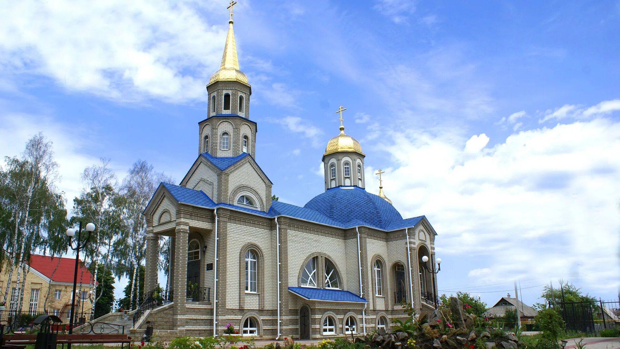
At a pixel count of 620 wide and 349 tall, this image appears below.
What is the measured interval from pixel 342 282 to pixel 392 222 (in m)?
5.15

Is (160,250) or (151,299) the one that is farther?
(160,250)

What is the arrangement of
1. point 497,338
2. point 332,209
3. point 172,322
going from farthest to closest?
point 332,209, point 172,322, point 497,338

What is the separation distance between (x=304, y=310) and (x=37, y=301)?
2786 cm

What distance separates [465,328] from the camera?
12.8 metres

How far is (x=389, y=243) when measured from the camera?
27953 millimetres

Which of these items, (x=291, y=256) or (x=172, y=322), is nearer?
(x=172, y=322)

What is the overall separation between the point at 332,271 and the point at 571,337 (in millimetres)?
11287

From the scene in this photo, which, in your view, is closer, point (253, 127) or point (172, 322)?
point (172, 322)

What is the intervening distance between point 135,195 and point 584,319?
23.7 meters

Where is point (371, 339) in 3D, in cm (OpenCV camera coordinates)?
(155, 413, 1234)

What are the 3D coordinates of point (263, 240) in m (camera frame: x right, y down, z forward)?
(-2.12, 3.02, 22.45)

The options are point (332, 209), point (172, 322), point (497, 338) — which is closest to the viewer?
point (497, 338)

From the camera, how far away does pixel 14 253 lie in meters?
24.9

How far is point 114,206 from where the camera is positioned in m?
27.3

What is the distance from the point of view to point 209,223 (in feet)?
67.7

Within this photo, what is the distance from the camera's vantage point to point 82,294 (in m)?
41.1

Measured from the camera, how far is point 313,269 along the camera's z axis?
81.5ft

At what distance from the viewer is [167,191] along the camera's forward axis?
20.5 meters

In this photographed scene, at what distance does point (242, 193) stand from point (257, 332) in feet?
20.4

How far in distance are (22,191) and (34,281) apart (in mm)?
18091

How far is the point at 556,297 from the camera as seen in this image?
46.9 metres

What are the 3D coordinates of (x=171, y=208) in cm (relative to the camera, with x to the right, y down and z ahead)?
(-574, 143, 2045)
